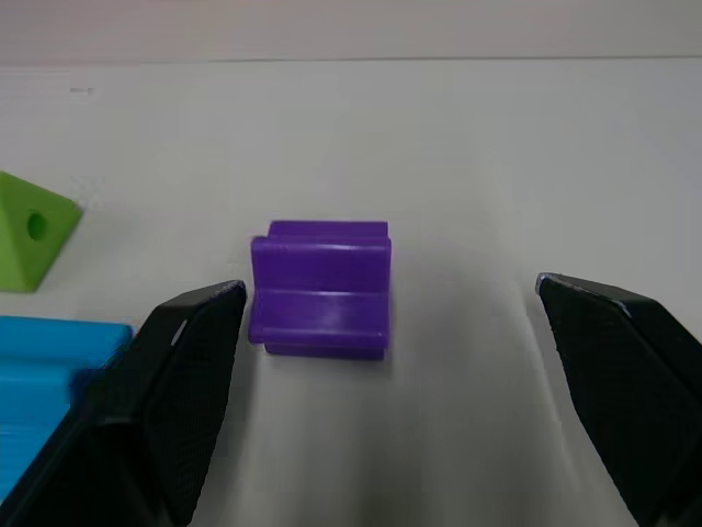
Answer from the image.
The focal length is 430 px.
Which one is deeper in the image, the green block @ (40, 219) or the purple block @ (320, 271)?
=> The green block
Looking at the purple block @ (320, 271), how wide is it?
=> 2.9 centimeters
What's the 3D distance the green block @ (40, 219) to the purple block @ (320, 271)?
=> 8.4 centimeters
